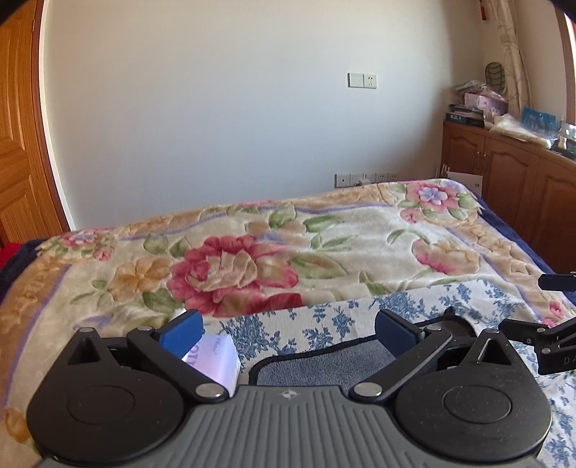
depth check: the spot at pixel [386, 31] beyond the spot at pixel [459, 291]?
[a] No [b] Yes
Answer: b
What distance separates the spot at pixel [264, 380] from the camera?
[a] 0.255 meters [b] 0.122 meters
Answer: a
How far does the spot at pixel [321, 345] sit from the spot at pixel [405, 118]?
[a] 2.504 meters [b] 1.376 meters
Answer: b
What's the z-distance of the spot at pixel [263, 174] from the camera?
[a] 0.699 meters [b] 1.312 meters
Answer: b
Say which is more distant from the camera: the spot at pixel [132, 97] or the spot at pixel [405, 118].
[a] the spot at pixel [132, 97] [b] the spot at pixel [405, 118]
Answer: b
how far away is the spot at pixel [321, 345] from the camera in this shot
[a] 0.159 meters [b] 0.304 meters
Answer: b
